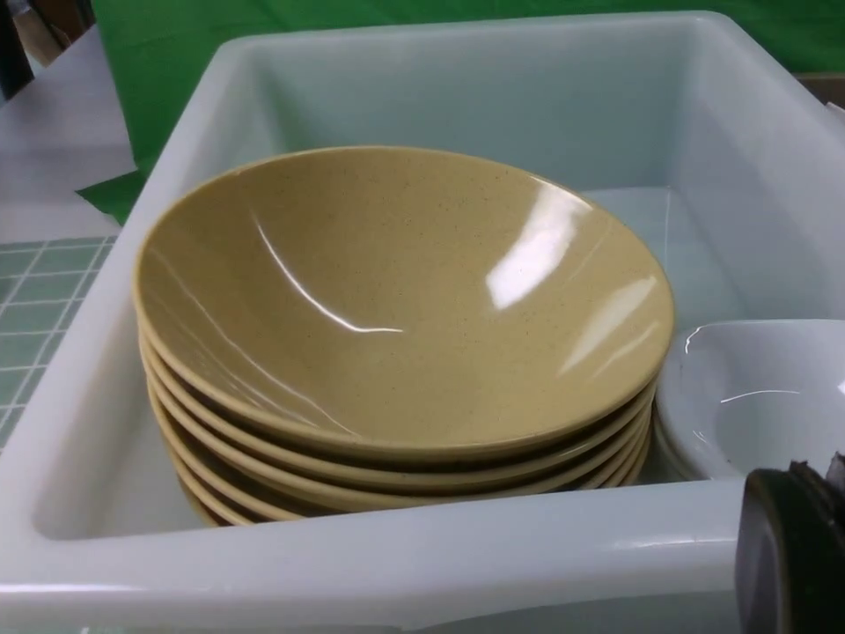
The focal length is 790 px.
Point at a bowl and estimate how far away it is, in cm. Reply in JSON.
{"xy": [398, 300], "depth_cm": 41.8}
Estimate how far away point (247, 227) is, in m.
0.38
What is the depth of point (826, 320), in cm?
39.7
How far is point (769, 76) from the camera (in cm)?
54.8
